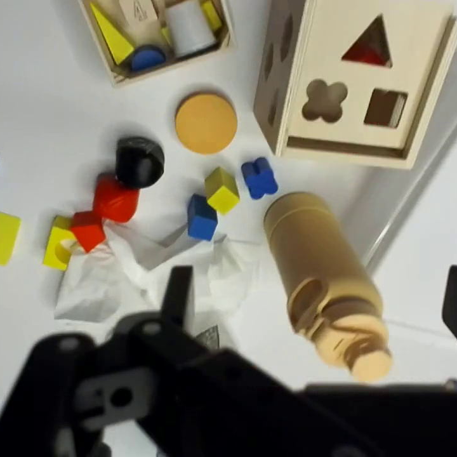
**Question:** If the arm must approach the clover cut-out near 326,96 from the side without crossing over the yellow block near 2,238 in the image, should it come from the left or right?
**Answer:** right

**Question:** Using clock directions with 12 straight ahead, is the clover cut-out nearer 9 o'clock or 3 o'clock for someone behind the camera facing the same way?
**Answer:** 3 o'clock

**Question:** Does moving the blue rectangular block near 202,216 rightward, as the camera sees it, eat into the gap between it and the yellow block near 2,238?
**Answer:** no

**Question:** From one position equally far from both, which of the clover cut-out or the orange disc would still fit entirely in the frame at a tighter zoom?
**Answer:** the clover cut-out

